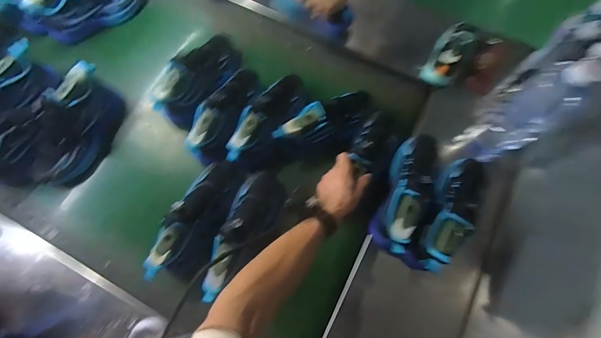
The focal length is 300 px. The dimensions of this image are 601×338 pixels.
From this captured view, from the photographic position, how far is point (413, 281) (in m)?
0.622

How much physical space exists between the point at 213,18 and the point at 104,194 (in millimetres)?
644

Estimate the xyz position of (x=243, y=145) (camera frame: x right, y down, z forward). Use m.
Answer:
(-0.124, -0.050, 0.648)

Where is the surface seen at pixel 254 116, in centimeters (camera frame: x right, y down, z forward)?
(-9.9, -11.4, 64.6)

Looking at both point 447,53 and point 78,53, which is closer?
point 447,53

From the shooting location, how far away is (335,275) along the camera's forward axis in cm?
62.6

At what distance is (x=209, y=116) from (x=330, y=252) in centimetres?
39.1

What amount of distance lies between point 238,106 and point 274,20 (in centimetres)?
33.5

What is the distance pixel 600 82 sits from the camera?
0.536 m

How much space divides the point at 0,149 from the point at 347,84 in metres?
0.820

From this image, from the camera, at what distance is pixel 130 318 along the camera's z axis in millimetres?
610

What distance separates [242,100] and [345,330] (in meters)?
0.544

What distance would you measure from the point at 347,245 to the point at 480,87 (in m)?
0.547

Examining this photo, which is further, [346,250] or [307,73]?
[307,73]

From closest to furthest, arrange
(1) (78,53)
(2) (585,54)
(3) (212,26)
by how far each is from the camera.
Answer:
(2) (585,54) < (1) (78,53) < (3) (212,26)

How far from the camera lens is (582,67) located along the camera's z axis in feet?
1.834

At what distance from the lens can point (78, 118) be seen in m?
0.712

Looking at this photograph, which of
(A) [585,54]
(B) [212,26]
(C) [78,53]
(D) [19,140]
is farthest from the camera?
(B) [212,26]

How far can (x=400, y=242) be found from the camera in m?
0.534

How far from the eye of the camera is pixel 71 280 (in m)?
0.659

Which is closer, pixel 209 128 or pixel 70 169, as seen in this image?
pixel 209 128

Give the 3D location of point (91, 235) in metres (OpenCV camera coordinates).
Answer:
(-0.485, 0.155, 0.689)

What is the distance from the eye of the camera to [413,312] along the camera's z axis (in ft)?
1.988
